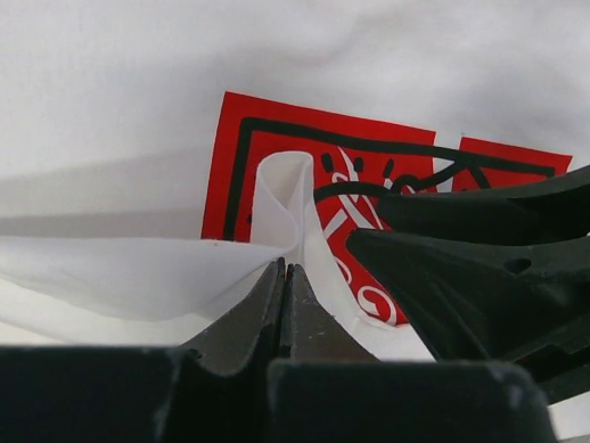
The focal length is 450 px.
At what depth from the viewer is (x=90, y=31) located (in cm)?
19.8

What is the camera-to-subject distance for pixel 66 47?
0.197m

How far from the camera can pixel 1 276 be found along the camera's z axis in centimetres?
21.2

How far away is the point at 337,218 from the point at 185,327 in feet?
0.351

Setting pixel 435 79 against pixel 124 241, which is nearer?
pixel 124 241

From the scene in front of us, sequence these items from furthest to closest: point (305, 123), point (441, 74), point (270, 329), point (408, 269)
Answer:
point (441, 74) > point (305, 123) > point (408, 269) > point (270, 329)

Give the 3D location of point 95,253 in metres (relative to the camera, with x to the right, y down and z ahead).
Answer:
(-0.096, 0.015, 0.215)

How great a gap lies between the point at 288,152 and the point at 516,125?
0.161 meters

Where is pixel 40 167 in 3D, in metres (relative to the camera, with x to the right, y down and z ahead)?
(-0.117, -0.025, 0.206)

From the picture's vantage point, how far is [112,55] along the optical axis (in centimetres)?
20.3

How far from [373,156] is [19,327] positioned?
0.207 metres

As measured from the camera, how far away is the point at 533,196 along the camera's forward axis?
7.18 inches

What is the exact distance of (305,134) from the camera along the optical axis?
0.245 m

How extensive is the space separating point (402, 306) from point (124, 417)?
176mm

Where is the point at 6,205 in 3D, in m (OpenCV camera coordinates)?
(-0.132, -0.007, 0.205)

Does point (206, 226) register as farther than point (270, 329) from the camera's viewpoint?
Yes

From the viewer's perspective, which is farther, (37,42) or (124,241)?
(124,241)

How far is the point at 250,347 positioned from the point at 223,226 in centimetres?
16.8

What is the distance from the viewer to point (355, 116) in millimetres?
252

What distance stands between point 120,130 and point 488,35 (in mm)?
219

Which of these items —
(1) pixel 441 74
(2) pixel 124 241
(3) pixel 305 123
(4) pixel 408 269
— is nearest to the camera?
(4) pixel 408 269

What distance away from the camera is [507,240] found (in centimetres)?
19.9

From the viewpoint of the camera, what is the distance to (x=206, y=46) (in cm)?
21.6
